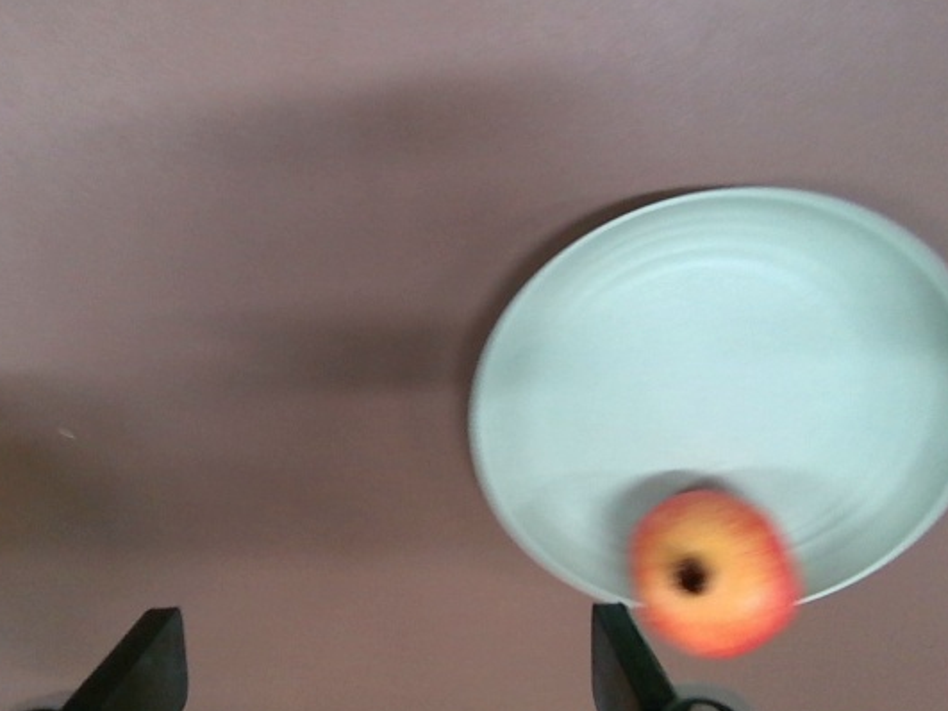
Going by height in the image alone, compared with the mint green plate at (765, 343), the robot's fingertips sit lower.
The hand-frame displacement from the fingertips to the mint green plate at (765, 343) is 16.9 centimetres right, 5.1 centimetres up and 16.7 centimetres forward.
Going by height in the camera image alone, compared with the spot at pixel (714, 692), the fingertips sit higher.
